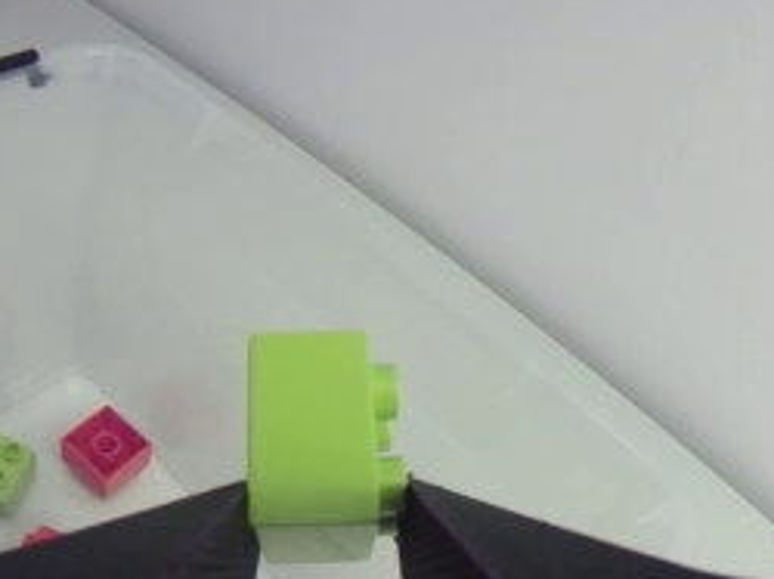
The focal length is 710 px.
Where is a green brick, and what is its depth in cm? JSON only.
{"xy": [326, 481], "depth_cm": 9.7}
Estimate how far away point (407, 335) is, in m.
0.22
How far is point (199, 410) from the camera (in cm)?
30.4
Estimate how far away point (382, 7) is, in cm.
49.1
